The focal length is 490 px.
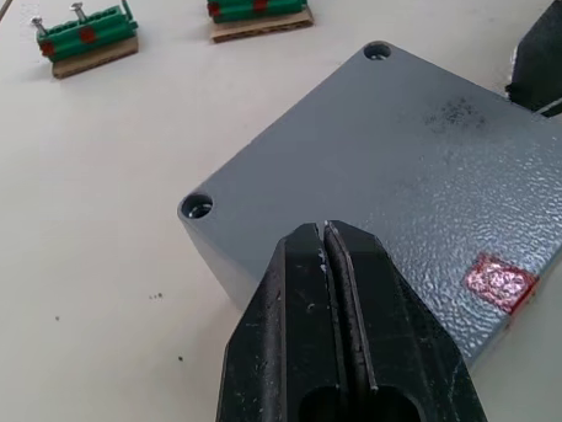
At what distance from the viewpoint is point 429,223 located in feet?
0.359

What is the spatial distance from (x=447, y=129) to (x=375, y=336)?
0.251 ft

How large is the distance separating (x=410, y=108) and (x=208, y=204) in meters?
0.059

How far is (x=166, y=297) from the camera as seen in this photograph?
0.166m

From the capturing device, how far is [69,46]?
0.751 feet

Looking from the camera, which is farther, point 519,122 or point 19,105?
point 19,105

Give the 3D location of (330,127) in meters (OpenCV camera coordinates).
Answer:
(0.013, -0.022, 0.128)

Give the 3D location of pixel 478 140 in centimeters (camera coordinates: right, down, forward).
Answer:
(4.9, -1.8, 12.0)

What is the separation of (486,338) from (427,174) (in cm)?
4.1

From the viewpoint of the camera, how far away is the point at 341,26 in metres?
0.236

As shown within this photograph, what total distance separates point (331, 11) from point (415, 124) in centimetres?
14.1

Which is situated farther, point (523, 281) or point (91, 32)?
point (91, 32)

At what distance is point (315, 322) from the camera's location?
66mm

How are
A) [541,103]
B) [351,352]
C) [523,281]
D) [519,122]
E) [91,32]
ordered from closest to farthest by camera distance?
[351,352] → [523,281] → [519,122] → [541,103] → [91,32]

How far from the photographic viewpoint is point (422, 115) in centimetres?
12.7

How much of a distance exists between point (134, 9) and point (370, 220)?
0.216m

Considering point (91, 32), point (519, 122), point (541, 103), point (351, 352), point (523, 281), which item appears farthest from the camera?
point (91, 32)

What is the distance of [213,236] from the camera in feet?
0.371

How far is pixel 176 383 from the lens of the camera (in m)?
0.151

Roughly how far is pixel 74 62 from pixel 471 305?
0.216 m

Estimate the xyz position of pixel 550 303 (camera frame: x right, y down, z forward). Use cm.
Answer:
(8.4, 2.9, 15.2)

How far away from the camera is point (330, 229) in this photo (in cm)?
9.9

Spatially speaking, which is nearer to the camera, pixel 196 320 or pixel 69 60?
pixel 196 320
